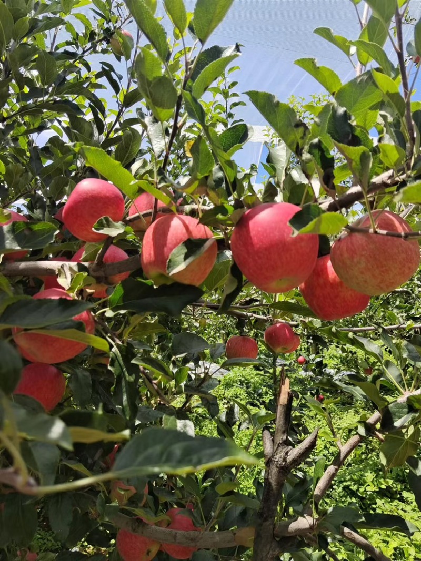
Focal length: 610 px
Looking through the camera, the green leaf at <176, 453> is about 38 cm away.
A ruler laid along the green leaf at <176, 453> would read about 9 cm.
